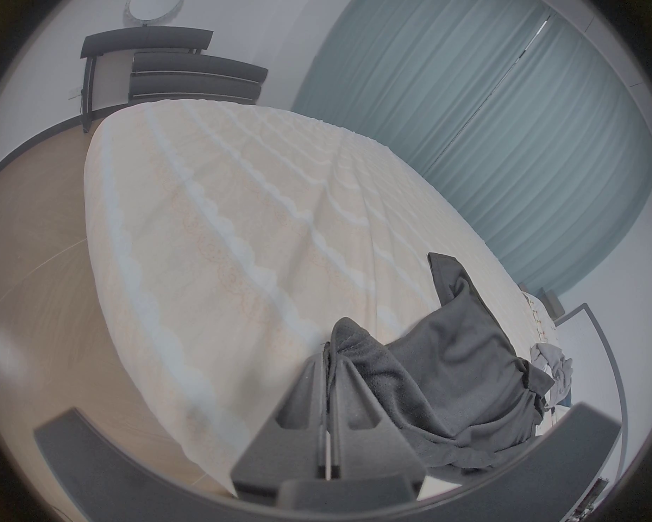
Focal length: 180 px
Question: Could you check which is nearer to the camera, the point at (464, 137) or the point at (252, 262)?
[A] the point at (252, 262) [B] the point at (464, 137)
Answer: A

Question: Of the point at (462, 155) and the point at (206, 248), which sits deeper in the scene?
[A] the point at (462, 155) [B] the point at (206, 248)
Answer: A

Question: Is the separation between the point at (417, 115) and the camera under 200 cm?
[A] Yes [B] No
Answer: A

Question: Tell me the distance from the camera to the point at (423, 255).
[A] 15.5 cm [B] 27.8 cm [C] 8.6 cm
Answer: B

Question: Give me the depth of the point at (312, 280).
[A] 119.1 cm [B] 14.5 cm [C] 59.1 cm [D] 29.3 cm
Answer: B

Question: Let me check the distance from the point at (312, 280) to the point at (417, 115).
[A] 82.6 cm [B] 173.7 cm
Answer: B

